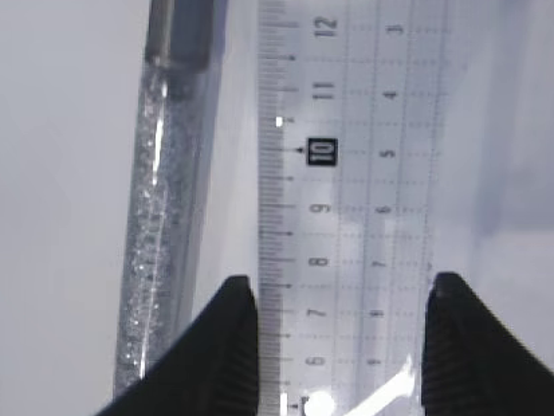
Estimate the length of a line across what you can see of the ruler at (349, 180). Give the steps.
Actual span ≈ 2.8 cm
Endpoints: (260, 180), (435, 180)
Apparent span = 435 − 260 = 175 px
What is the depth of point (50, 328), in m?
0.186
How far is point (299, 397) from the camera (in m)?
0.117
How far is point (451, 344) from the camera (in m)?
0.094
